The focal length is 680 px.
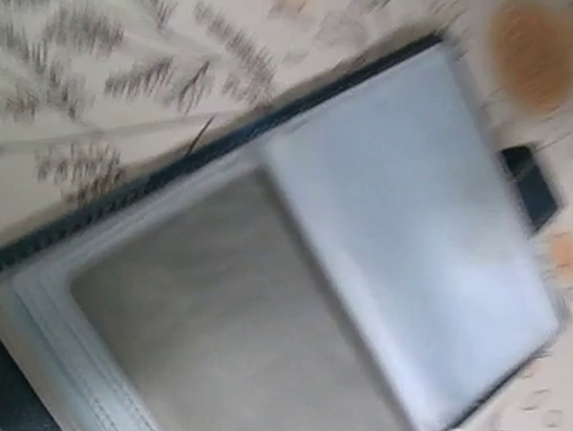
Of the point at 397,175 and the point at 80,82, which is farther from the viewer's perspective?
the point at 397,175

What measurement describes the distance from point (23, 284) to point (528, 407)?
0.16 meters

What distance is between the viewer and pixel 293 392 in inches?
6.33

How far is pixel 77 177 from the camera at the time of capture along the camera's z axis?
157 millimetres

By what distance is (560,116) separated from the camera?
0.23 m

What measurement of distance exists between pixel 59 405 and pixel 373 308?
0.08 m

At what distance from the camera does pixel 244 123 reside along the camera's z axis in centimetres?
17.7

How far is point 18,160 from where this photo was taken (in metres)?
0.15

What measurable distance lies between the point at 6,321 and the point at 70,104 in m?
0.05

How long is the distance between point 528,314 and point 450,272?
0.104 feet

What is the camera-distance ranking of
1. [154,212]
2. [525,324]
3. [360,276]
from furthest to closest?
[525,324] → [360,276] → [154,212]

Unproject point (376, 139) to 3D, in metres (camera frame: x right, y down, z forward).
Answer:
(0.024, -0.020, 0.179)

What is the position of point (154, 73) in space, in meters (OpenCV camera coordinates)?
(-0.031, -0.033, 0.168)

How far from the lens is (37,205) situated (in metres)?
0.15

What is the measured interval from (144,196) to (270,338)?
4.4cm

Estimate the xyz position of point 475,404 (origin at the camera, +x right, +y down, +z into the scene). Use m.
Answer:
(0.055, 0.055, 0.187)

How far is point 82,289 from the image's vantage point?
0.14 meters

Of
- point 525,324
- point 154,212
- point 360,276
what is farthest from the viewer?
point 525,324

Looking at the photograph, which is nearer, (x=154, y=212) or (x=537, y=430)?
(x=154, y=212)

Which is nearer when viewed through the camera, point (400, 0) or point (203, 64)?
point (203, 64)

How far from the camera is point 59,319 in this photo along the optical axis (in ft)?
0.46

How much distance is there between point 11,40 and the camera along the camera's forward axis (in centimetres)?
15.5

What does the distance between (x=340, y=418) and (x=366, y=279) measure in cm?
3.6
